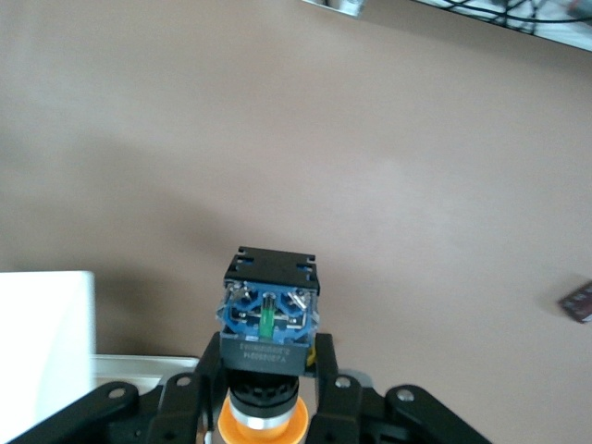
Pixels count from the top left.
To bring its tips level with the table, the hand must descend 0.315 meters.
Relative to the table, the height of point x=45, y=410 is 0.221 meters.
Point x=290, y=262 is 0.334 meters above the table.
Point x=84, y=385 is 0.193 meters above the table.
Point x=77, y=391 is 0.198 meters above the table.
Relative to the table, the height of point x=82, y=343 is 0.202 meters.
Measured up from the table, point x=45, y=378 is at 0.221 meters.
